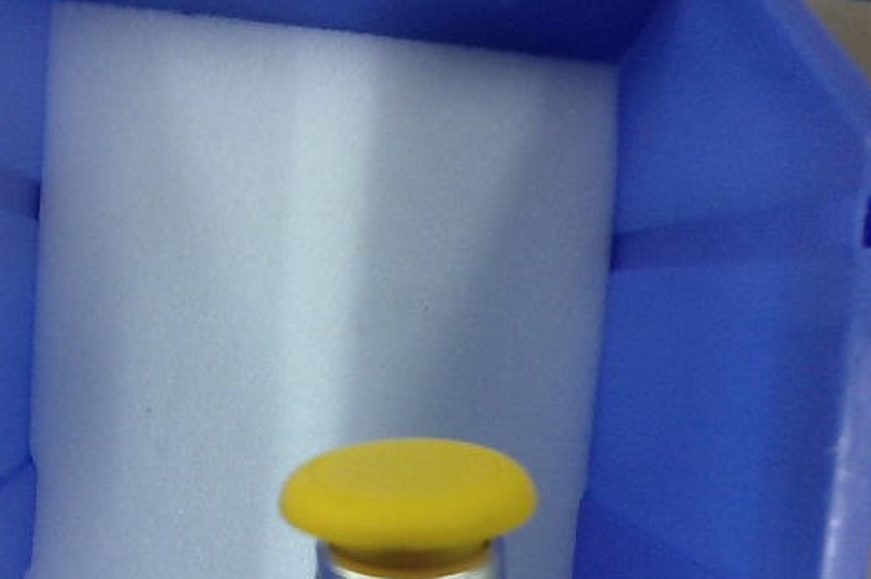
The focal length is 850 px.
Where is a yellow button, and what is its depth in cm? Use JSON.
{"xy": [418, 492], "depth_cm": 13.2}
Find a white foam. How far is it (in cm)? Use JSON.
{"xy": [317, 237], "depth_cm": 25.7}
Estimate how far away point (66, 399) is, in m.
0.254
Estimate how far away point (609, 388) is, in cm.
26.0
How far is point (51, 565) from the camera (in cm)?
25.7
